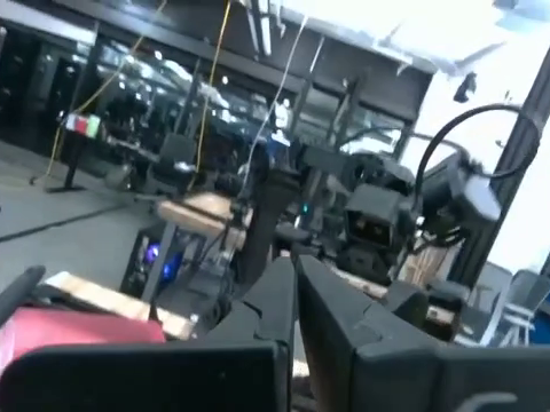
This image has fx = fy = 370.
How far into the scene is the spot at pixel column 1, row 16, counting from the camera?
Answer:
About 4.4 metres
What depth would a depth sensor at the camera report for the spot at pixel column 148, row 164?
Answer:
About 4.5 metres
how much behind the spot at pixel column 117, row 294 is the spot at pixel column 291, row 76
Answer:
About 3.8 metres
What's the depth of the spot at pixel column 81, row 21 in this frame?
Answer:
About 4.4 metres
